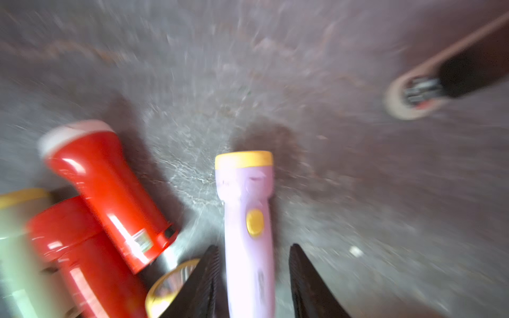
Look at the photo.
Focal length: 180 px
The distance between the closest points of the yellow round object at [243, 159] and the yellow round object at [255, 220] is 2.8 centimetres.
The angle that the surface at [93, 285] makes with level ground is 12 degrees.
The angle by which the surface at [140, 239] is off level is 9 degrees.
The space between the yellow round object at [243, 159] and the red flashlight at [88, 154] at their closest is 6.2 centimetres.
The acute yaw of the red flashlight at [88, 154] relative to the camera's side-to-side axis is 56 degrees.
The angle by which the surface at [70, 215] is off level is 39 degrees.
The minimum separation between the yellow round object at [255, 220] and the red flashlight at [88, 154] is 6.6 centimetres.
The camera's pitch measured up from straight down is 4 degrees.
